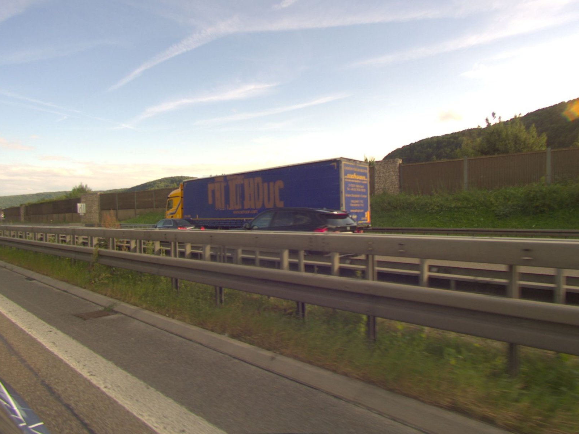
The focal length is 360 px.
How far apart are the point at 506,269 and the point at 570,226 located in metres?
20.8

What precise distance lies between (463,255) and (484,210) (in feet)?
74.7

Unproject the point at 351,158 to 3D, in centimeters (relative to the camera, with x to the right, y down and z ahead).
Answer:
(278, -255, 1608)

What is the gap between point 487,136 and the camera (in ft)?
93.1

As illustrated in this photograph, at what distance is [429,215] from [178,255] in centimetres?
2079

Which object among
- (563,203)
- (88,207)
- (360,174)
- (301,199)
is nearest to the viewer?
(360,174)

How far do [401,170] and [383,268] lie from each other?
515 inches

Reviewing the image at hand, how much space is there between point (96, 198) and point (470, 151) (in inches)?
2361

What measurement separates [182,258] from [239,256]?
207cm

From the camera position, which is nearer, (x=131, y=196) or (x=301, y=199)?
(x=301, y=199)

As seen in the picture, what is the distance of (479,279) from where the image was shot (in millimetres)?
4067

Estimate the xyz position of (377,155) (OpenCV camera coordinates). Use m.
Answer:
(3.77, -2.57, 15.47)

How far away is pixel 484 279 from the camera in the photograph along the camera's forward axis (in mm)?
4143

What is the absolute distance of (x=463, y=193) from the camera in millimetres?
25259

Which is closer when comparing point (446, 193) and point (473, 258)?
point (473, 258)

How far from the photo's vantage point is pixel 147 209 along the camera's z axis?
56264mm

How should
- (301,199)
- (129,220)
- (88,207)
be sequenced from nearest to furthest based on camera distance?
(301,199) → (129,220) → (88,207)

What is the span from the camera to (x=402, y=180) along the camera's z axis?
17.4m

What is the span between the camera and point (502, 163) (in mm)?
24900

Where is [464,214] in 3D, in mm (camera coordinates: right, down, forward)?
(11455, -182, 23478)

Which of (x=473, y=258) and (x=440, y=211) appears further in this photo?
(x=440, y=211)

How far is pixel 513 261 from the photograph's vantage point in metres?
2.77

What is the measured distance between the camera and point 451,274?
461 cm
